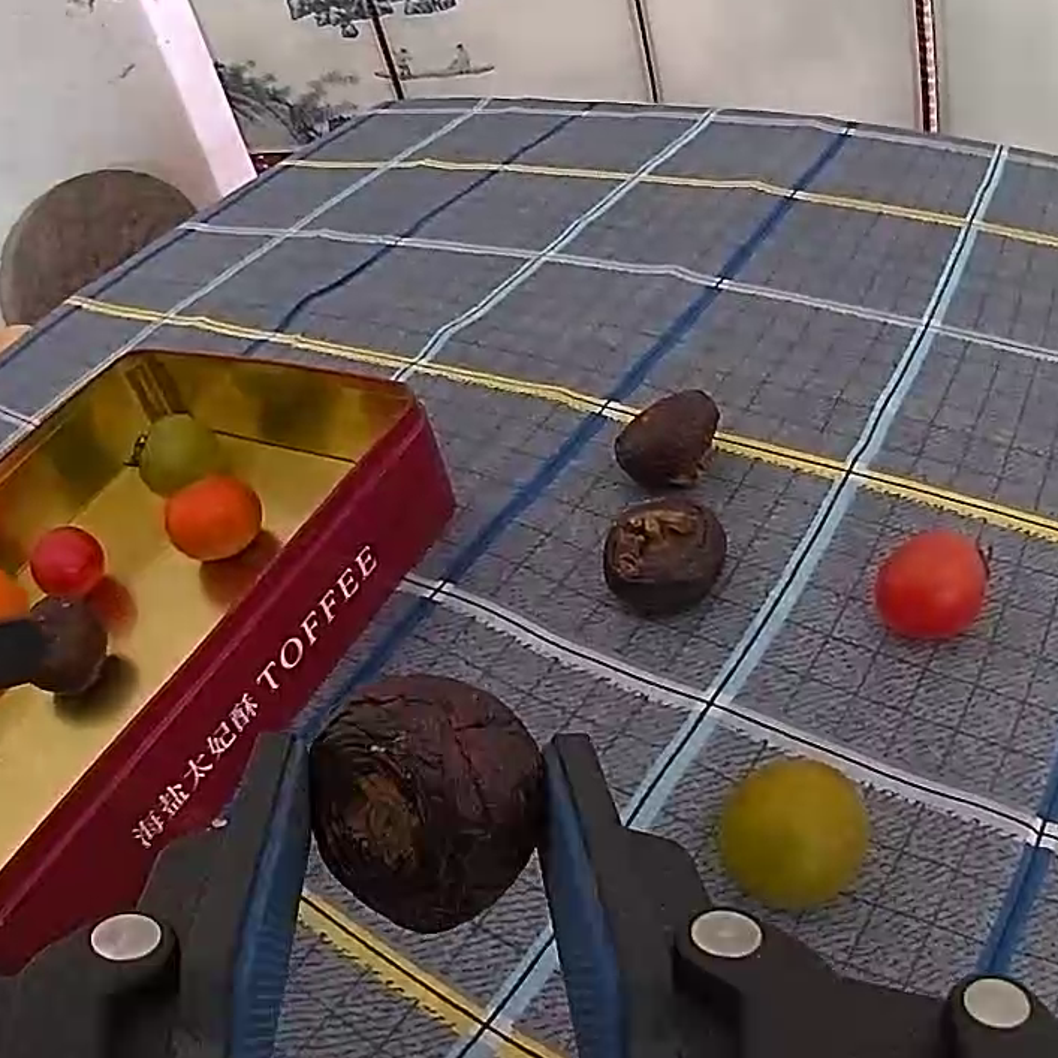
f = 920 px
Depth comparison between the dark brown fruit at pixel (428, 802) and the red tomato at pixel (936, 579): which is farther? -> the red tomato
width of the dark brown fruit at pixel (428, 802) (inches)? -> 1.2 inches
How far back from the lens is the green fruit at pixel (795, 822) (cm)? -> 18.9 centimeters
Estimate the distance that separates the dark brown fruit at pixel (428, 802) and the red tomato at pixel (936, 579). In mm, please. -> 188 millimeters
